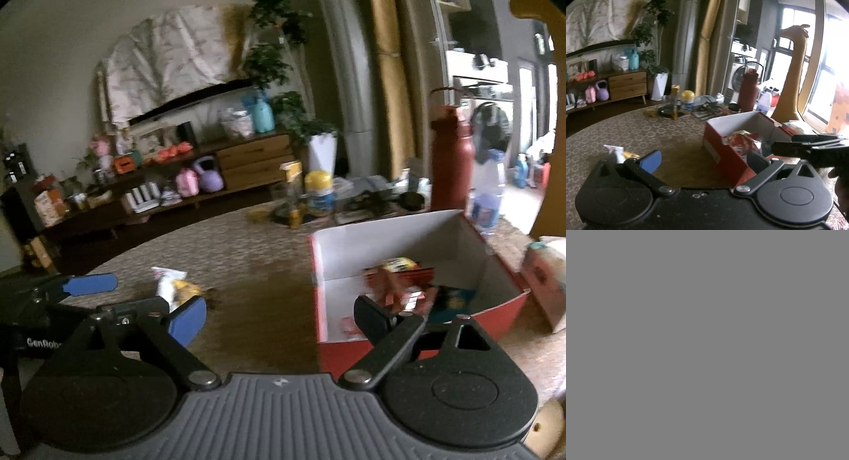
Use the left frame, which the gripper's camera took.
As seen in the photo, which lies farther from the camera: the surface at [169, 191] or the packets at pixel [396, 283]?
The surface at [169, 191].
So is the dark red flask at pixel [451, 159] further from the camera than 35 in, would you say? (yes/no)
No.
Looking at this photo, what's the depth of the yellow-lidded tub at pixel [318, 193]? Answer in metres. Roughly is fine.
0.61 m.
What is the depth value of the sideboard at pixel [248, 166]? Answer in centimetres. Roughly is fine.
173 cm.
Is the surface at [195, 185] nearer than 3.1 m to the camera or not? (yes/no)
Yes.
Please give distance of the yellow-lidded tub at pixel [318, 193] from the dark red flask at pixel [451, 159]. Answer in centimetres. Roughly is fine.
31 cm.
